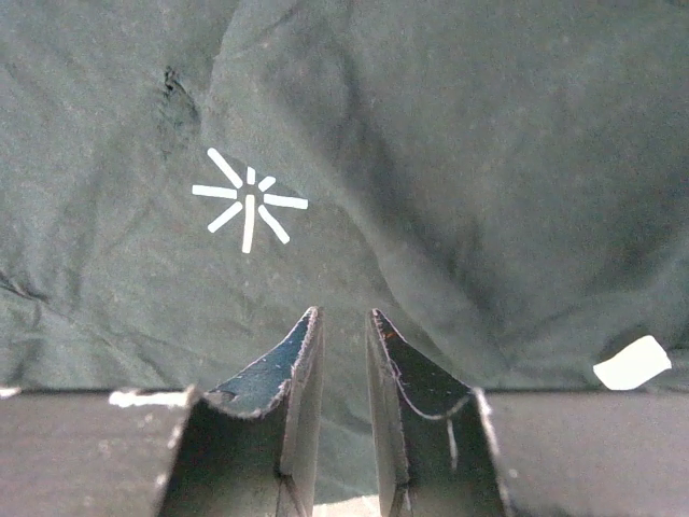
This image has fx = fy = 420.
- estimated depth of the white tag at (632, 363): 20.8 centimeters
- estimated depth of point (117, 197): 19.7 centimeters
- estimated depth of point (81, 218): 20.2 centimeters
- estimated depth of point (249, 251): 20.4 centimeters
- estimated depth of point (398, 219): 19.2 centimeters
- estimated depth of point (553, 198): 18.0 centimeters
